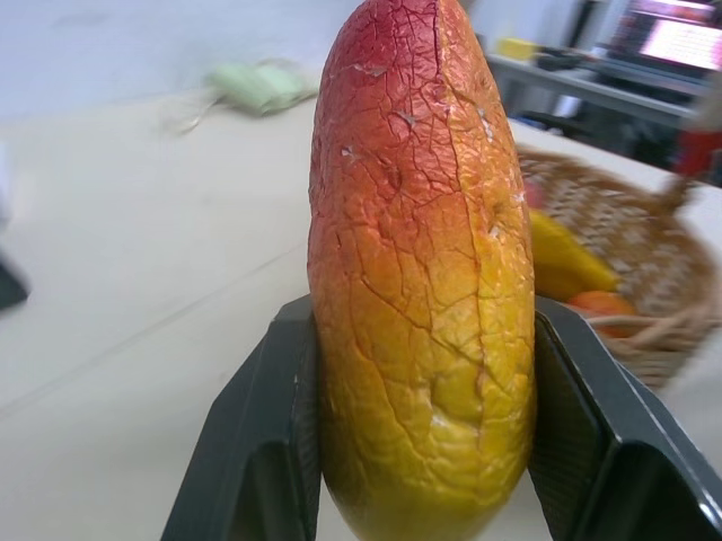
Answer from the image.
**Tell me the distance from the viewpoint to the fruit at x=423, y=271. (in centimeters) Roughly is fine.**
6 cm

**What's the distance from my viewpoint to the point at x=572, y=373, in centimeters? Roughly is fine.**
6 cm

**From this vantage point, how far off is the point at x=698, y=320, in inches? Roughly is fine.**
9 in

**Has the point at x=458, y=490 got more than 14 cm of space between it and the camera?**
Nope

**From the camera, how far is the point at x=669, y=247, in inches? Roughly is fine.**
11 in

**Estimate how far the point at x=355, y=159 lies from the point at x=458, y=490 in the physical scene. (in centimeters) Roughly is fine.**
5 cm

